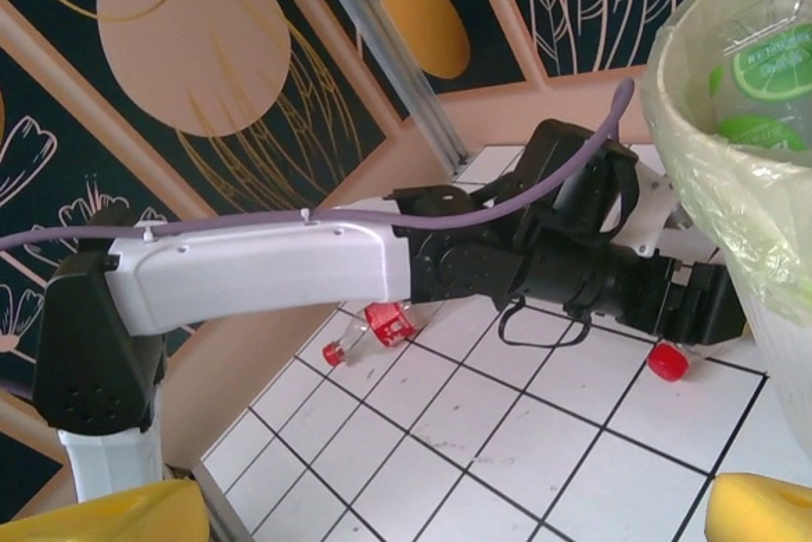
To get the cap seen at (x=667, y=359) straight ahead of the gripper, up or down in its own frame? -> down
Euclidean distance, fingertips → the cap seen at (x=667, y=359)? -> 0.406 m
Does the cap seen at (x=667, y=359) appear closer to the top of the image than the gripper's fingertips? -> yes
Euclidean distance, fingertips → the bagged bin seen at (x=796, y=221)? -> 0.163 m
